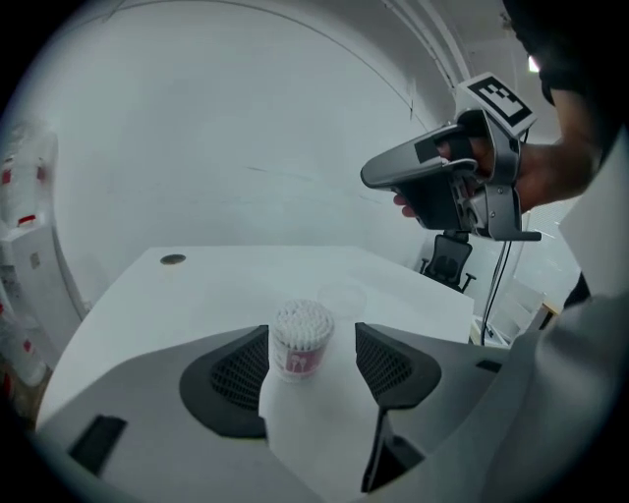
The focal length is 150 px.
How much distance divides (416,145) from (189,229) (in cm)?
76.6

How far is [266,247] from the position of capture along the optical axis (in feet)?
1.748

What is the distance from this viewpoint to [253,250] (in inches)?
19.05

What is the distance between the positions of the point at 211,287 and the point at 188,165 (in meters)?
0.561

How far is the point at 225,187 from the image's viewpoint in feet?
1.826

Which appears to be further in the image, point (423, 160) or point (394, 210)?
point (394, 210)

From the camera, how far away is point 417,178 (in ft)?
0.326

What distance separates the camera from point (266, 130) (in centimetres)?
54.7

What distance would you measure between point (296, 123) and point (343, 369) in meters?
0.911

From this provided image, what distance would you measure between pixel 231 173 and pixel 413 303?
2.651 ft

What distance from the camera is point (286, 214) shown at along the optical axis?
74.3 centimetres

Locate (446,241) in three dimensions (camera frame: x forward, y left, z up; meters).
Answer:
(1.563, -1.737, 0.156)

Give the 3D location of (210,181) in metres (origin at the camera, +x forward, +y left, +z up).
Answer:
(0.517, 0.434, 0.304)

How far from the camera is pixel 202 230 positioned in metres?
0.565

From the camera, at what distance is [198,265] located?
0.311m

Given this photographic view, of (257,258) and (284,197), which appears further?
(284,197)

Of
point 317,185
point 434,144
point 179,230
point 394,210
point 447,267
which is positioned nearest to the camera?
point 434,144
